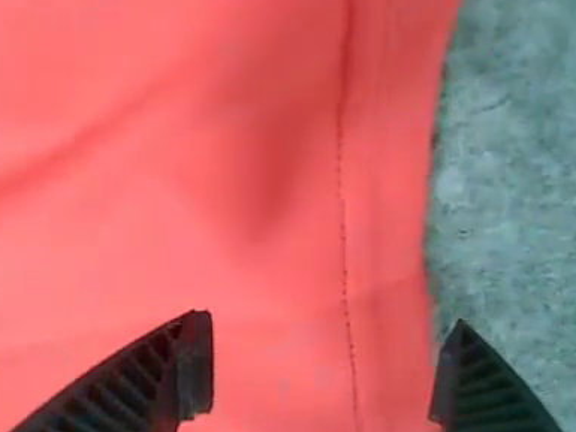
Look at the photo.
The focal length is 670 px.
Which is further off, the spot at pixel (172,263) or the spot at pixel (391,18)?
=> The spot at pixel (172,263).
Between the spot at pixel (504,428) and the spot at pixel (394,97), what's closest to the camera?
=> The spot at pixel (504,428).
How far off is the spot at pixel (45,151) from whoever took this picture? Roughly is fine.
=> Around 14 cm.
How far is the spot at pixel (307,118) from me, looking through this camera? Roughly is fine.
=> Around 14 cm.
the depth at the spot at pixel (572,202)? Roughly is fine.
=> Around 15 cm.
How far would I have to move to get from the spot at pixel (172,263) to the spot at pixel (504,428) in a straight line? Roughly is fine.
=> Around 8 cm.
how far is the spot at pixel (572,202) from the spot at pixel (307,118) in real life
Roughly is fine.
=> Around 6 cm.
